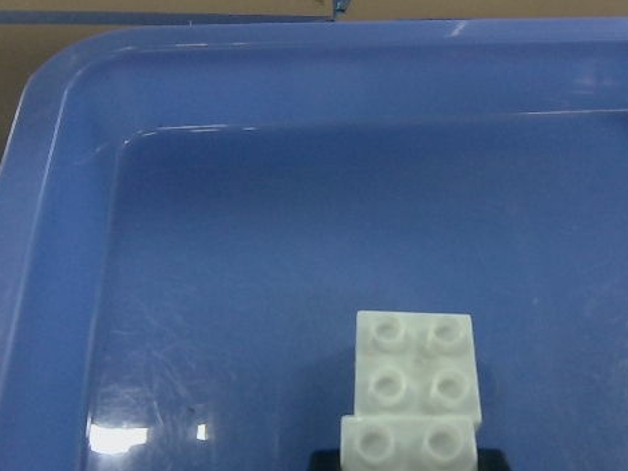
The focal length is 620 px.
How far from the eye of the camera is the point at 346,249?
0.688 feet

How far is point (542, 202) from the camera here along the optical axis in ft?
0.73

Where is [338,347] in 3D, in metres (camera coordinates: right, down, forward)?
(0.007, 0.034, 0.186)

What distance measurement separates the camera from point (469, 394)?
0.15 metres

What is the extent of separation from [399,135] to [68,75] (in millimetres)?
120

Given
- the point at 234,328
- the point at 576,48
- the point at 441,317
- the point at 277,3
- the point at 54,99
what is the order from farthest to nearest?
1. the point at 277,3
2. the point at 576,48
3. the point at 54,99
4. the point at 234,328
5. the point at 441,317

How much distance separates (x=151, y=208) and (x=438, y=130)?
0.11m

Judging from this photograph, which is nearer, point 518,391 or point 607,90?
point 518,391

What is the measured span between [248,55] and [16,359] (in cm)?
13.0

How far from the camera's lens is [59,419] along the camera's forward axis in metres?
0.17

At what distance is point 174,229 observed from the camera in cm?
21.5

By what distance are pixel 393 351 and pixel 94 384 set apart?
8.6 centimetres

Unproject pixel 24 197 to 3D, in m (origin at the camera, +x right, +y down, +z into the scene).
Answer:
(-0.083, -0.011, 0.186)

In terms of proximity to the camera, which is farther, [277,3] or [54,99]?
[277,3]

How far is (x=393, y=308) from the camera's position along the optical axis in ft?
0.64

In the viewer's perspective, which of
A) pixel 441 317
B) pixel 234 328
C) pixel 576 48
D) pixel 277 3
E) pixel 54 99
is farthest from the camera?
pixel 277 3

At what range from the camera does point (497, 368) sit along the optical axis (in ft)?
0.59

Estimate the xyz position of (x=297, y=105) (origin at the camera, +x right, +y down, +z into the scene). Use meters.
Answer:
(-0.006, -0.051, 0.244)

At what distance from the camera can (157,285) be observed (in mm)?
201

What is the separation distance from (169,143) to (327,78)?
0.07 meters

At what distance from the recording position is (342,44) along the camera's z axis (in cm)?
23.2

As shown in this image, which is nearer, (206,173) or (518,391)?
(518,391)

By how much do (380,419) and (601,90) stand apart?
177mm
